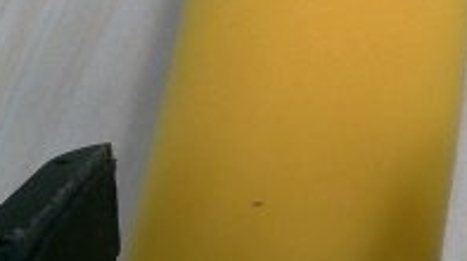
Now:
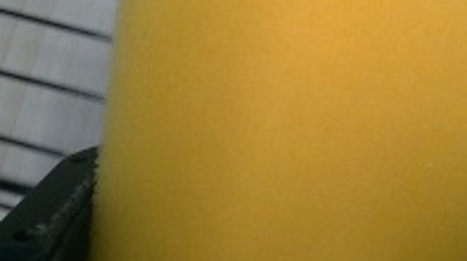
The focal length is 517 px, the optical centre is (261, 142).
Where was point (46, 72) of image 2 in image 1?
out of view
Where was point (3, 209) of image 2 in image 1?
out of view
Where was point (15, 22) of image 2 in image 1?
out of view
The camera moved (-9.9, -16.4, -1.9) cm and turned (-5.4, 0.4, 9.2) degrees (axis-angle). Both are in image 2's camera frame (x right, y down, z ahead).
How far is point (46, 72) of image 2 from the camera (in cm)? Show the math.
Same point in image 1: out of view, so can't triangulate
Depth by eye ≈ 17.9 cm
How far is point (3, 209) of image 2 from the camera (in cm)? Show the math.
Same point in image 1: out of view, so can't triangulate
Depth by eye ≈ 17.7 cm
